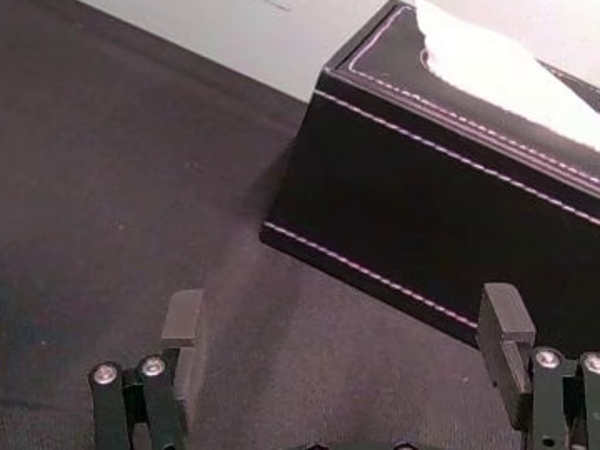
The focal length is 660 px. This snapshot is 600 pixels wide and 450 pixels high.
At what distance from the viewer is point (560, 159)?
263 mm

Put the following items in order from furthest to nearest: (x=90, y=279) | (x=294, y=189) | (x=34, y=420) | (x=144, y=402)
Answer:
1. (x=294, y=189)
2. (x=90, y=279)
3. (x=34, y=420)
4. (x=144, y=402)

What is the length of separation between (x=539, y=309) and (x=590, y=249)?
38 mm

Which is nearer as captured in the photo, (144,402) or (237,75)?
(144,402)

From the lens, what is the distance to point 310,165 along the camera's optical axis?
0.935 feet

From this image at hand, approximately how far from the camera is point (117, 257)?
0.281 m

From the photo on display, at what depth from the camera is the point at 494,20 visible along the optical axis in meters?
0.611

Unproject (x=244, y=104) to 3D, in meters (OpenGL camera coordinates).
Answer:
(-0.035, 0.076, -0.409)

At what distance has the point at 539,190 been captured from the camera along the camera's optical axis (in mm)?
254

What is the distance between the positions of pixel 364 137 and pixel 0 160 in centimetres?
16.9

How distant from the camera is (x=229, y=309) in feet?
0.915

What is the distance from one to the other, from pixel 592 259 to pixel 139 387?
0.616ft

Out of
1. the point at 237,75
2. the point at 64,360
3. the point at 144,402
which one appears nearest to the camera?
the point at 144,402

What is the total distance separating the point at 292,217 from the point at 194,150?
0.273ft

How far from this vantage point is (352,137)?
270 mm

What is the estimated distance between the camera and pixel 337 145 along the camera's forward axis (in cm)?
27.5

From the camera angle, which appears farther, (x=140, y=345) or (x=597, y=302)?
(x=597, y=302)

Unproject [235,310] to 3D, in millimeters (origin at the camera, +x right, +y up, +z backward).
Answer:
(-27, -36, -279)

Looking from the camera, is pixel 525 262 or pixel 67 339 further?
pixel 525 262

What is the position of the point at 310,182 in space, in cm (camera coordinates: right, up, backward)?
(0.5, 1.9, -29.0)

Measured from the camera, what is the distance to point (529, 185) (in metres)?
0.255

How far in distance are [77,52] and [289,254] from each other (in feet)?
0.637
